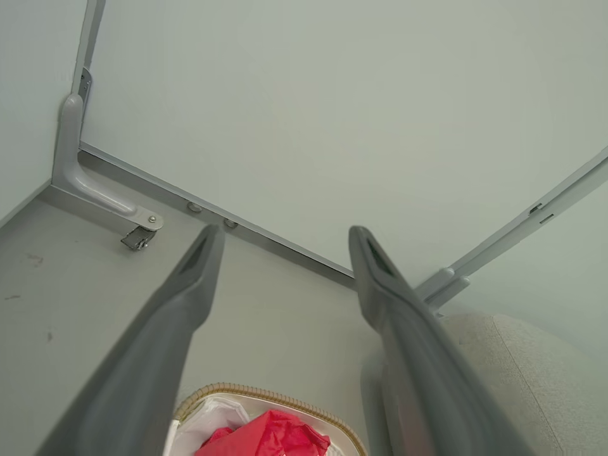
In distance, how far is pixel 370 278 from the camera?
0.284 ft

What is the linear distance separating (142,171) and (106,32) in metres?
0.275

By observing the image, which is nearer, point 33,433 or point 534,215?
point 33,433

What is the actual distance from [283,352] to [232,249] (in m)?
0.275

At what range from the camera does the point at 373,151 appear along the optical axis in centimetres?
64.7

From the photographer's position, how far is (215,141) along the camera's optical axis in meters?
0.616

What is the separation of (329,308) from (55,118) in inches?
28.31

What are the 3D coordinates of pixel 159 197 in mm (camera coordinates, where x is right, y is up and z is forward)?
(-363, 79, 748)

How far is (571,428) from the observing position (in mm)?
448

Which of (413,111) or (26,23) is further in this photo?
(413,111)

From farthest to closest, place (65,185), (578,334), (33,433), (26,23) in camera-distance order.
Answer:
(578,334), (65,185), (33,433), (26,23)

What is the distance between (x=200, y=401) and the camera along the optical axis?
38.1 cm

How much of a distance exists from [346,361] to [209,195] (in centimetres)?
51.0

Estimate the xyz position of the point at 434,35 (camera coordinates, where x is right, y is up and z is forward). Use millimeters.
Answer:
(217, 321, 512)

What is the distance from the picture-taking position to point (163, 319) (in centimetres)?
6.8

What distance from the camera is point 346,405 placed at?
2.196 feet

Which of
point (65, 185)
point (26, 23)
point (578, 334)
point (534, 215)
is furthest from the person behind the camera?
point (578, 334)

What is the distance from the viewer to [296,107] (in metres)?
0.581

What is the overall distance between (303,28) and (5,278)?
2.077 ft

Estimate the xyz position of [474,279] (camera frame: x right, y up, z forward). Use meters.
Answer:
(0.481, -0.145, 0.916)

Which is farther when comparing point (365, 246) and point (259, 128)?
point (259, 128)

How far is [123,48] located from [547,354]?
0.905 meters

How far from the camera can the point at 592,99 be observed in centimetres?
59.2
